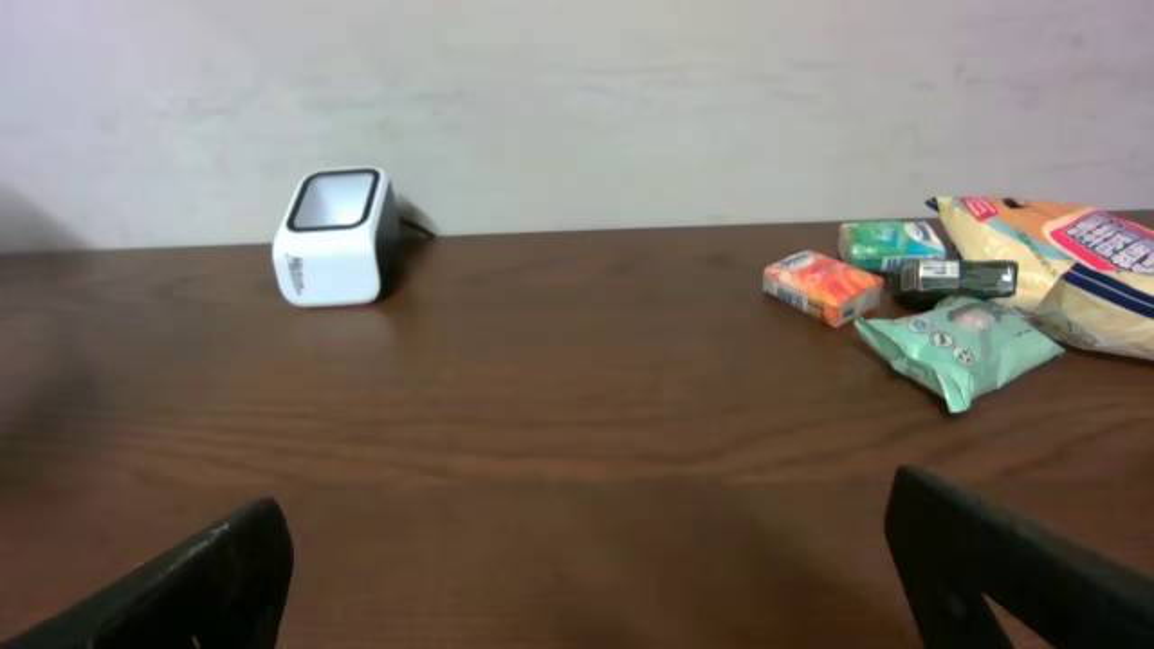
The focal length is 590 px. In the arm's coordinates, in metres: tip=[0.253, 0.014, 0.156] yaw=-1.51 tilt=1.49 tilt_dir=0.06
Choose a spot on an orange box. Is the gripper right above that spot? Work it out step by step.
Orange box: pixel (819, 285)
Spot straight below the gripper: below the picture
Offset right in the picture ≈ 0.175 m
Offset up in the picture ≈ 0.321 m
Picture right, in the arm's axes = (cos(yaw), sin(yaw)) = (cos(-1.51), sin(-1.51)) = (0.061, -0.998)
Picture up, in the arm's axes = (-sin(yaw), cos(yaw)) = (0.998, 0.061)
Move = offset right × picture right + offset up × picture up = 0.175 × (0.061, -0.998) + 0.321 × (0.998, 0.061) = (0.331, -0.155) m
Goal = tip + move = (0.253, 0.014) + (0.331, -0.155) = (0.584, -0.141) m
Distance to move = √(0.331² + (-0.155)²) = 0.365 m
Lined up (within 0.02 m)? 0.365 ≥ 0.02, so no
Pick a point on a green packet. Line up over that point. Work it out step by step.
Green packet: pixel (963, 348)
Spot straight below the gripper: below the picture
Offset right in the picture ≈ 0.229 m
Offset up in the picture ≈ 0.231 m
Picture right, in the arm's axes = (cos(yaw), sin(yaw)) = (cos(-1.51), sin(-1.51)) = (0.061, -0.998)
Picture up, in the arm's axes = (-sin(yaw), cos(yaw)) = (0.998, 0.061)
Move = offset right × picture right + offset up × picture up = 0.229 × (0.061, -0.998) + 0.231 × (0.998, 0.061) = (0.245, -0.214) m
Goal = tip + move = (0.253, 0.014) + (0.245, -0.214) = (0.498, -0.200) m
Distance to move = √(0.245² + (-0.214)²) = 0.325 m
Lined up to begin with (within 0.02 m)? 0.325 ≥ 0.02, so no
